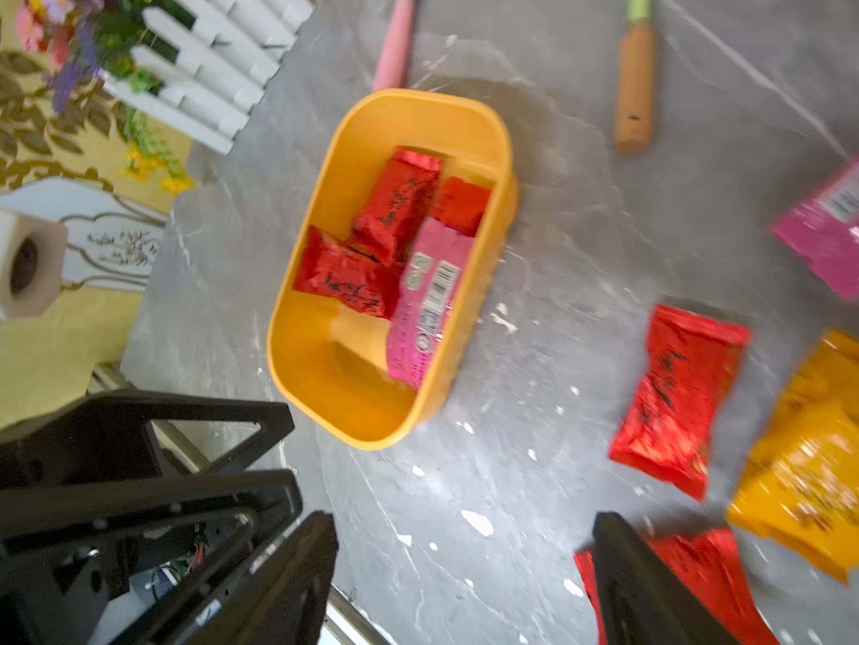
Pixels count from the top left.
Q1. Which is more close to camera, the red sachet seen at (694, 345) or the pink sachet seen at (441, 251)?
A1. Pretty sure it's the red sachet.

Q2. What length does the pink sachet seen at (441, 251) have?
A2. I make the pink sachet seen at (441, 251) about 118 mm.

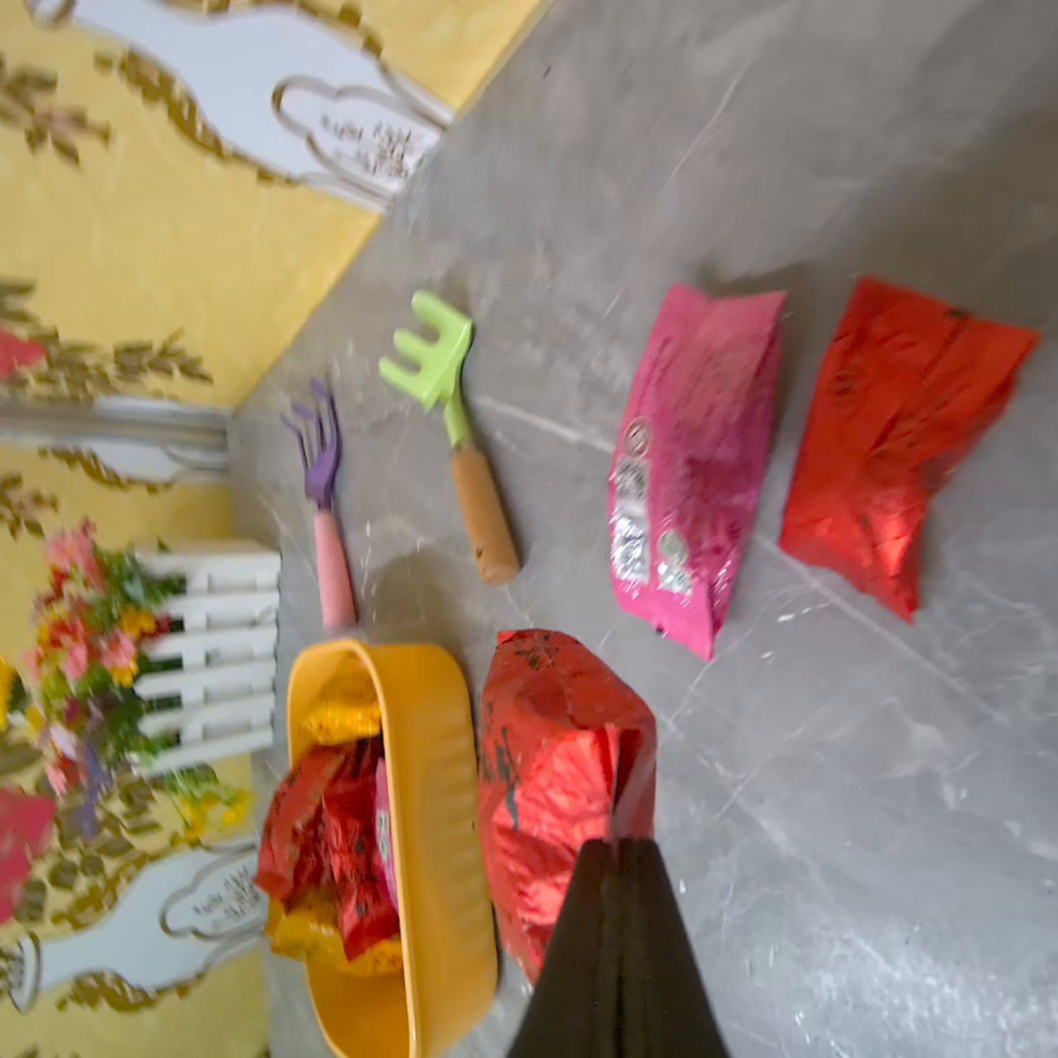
Q3. Which is more close to camera, the pink tea bag seen at (687, 475) or the red sachet seen at (921, 365)?
A3. Pretty sure it's the red sachet.

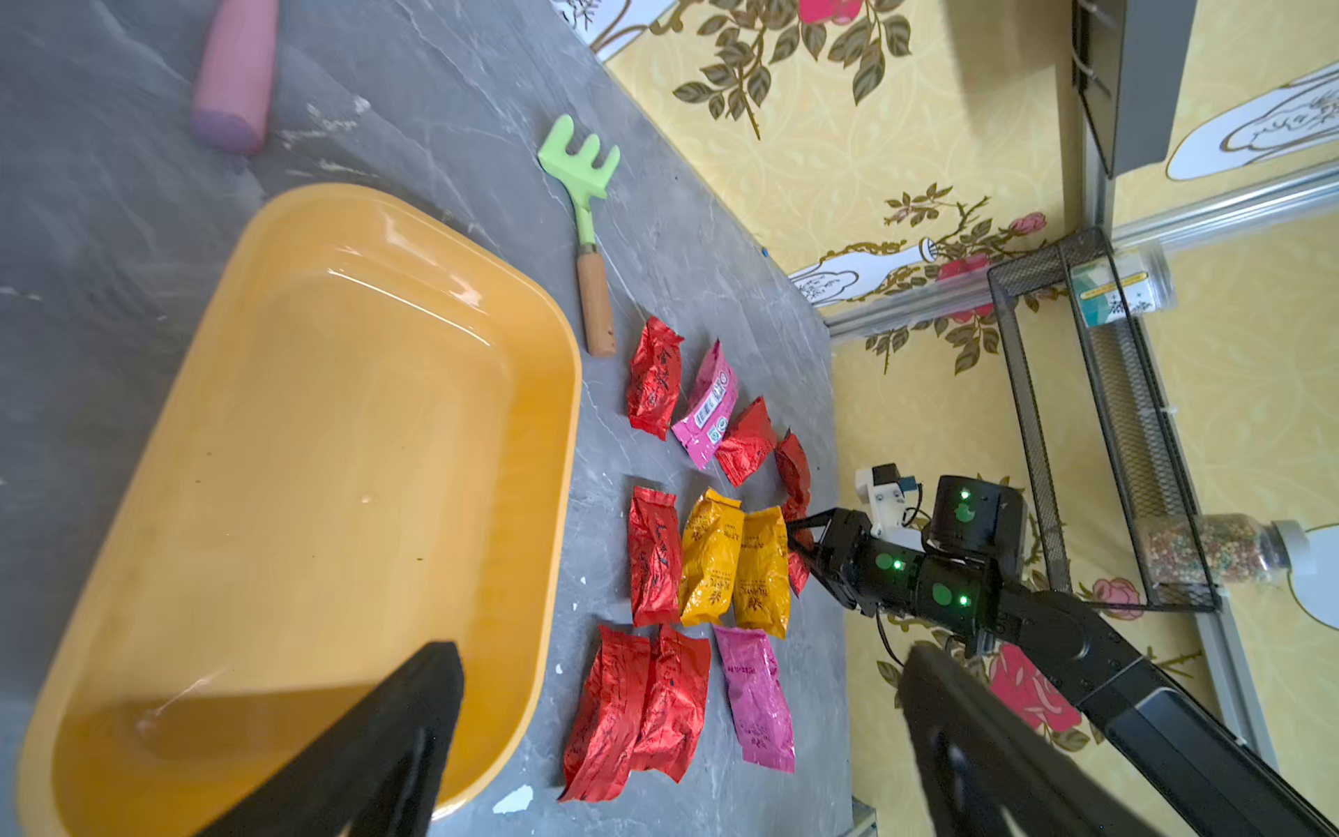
Q4. Which is more close to camera, the red sachet seen at (597, 757) or the red tea bag seen at (653, 518)?
A4. Pretty sure it's the red sachet.

